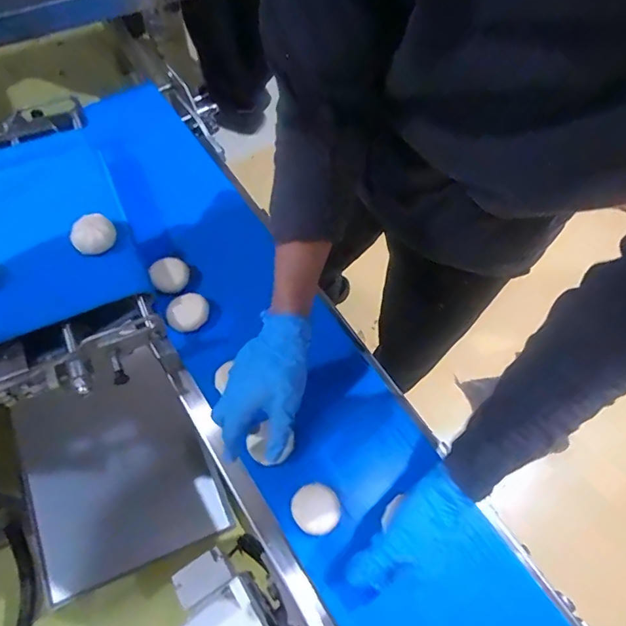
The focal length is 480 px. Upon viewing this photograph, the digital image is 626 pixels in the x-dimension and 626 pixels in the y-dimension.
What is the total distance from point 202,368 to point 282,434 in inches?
7.50

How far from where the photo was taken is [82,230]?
0.580 meters

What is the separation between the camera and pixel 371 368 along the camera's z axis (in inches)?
24.73

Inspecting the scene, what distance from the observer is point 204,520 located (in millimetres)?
1124

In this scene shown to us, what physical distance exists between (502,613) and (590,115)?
948 mm

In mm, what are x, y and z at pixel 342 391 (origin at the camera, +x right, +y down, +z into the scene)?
(38, 99, 609)

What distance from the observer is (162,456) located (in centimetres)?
116.3

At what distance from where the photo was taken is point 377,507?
0.558 m

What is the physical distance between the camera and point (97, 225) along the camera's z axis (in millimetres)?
588

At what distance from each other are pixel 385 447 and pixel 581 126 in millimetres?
425

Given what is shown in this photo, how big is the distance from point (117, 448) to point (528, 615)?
3.020 feet

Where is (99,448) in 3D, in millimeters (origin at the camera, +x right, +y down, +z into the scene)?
(-494, 312, 1119)

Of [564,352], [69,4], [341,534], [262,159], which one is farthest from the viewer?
[262,159]

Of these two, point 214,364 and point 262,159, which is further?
point 262,159

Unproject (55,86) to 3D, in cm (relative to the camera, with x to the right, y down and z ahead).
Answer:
(-97.6, -85.7, 180.6)

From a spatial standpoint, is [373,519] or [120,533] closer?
[373,519]

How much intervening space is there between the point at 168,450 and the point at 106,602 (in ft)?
1.117

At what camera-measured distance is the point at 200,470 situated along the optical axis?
1185 mm

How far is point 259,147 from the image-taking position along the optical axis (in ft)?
5.705

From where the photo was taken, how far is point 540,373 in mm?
421

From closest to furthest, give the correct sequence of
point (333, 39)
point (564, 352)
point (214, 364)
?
point (333, 39), point (564, 352), point (214, 364)

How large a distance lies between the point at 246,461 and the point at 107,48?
187.2 centimetres

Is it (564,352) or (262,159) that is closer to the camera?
(564,352)
